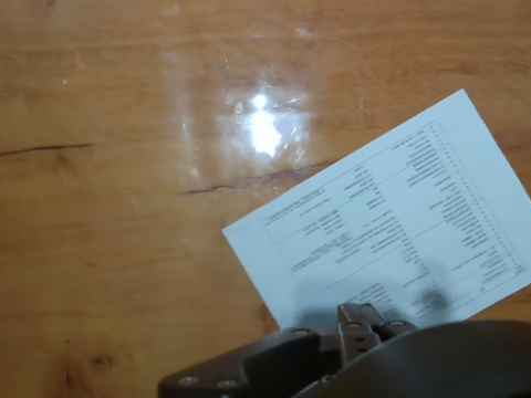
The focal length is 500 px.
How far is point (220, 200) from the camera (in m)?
0.535
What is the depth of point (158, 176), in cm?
53.6
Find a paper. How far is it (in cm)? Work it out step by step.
Position in the image: (408, 232)
Endpoints: (275, 316), (515, 174)
Size in pixels = sqrt((515 - 275)^2 + (316 - 174)^2) = 279 px
Actual size ≈ 29.5 cm
Distance from the camera = focal length * actual size / size in pixels = 500 * 29.5 / 279 = 52.9 cm
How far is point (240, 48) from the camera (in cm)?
53.4
